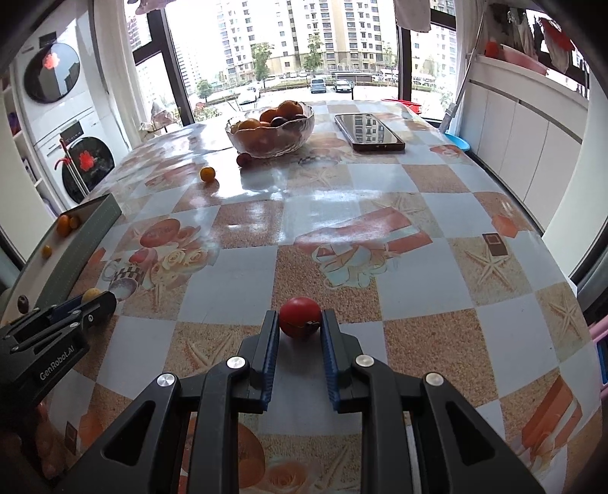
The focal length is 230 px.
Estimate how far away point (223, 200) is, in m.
0.23
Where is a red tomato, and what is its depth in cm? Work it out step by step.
Position in the image: (300, 317)
Endpoints: (300, 296), (300, 339)
Span in pixels = 339 - 296 = 43 px
Physical span: about 2.2 cm
Depth = focal length * physical span / span in pixels = 230 * 2.2 / 43 = 11.8 cm
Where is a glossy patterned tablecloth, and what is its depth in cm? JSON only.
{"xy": [342, 266], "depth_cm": 15.4}
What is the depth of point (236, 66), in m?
1.99
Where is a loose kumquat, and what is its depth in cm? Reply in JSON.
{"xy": [207, 174], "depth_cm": 25.7}
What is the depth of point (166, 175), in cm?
31.4
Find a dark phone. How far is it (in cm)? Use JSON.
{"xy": [369, 132], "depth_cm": 29.4}
